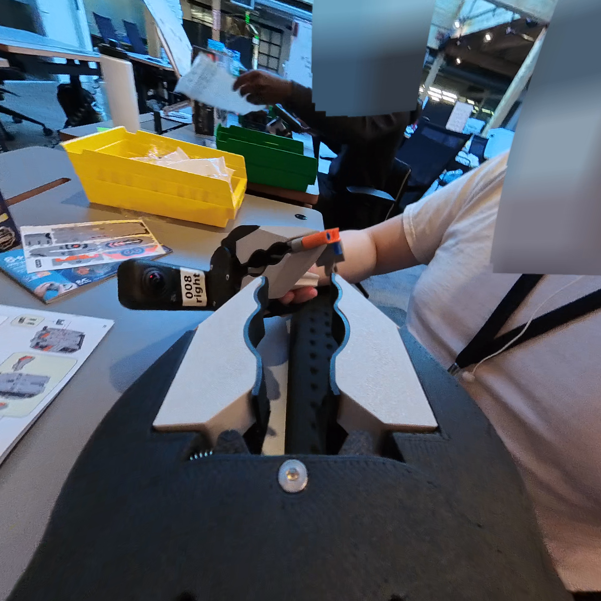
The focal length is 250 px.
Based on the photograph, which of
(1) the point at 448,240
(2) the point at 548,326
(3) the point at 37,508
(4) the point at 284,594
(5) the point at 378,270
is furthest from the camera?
(5) the point at 378,270

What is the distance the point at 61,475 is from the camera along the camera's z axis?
0.651 ft

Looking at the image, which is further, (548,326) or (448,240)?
(448,240)

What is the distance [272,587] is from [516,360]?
1.031 feet

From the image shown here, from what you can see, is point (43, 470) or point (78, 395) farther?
point (78, 395)

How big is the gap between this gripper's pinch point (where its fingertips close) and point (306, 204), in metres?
0.768

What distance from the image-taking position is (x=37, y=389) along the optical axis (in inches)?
9.25

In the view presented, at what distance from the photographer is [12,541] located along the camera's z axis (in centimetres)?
16.9

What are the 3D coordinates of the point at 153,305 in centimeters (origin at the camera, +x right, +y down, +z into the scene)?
(-12.9, 0.5, 22.2)

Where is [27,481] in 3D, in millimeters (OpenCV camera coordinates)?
(-208, 137, 191)

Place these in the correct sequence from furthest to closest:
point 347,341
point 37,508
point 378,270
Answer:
point 378,270, point 37,508, point 347,341

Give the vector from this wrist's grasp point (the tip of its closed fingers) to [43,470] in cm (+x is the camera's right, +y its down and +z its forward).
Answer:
(-20.2, 14.8, 4.6)

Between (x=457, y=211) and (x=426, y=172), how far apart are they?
3.544 ft

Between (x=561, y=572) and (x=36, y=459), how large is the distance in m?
0.512

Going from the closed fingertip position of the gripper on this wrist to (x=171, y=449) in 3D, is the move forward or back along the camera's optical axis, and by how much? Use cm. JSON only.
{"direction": "back", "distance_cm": 9.5}

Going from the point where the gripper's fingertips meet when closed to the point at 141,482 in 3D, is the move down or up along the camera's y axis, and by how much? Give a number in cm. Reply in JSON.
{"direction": "down", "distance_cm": 5.2}

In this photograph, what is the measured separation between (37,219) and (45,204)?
0.197ft

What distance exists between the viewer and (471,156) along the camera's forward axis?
3308mm

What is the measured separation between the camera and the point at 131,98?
2.425ft

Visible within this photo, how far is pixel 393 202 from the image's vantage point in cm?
113.9

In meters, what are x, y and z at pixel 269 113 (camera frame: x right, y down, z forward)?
(-0.134, -0.807, 1.086)

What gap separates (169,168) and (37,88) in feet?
17.993

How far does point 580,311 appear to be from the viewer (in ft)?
0.727

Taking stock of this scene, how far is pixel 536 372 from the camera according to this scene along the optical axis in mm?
240

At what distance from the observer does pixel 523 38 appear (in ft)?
15.417

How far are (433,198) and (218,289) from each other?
36.8 cm
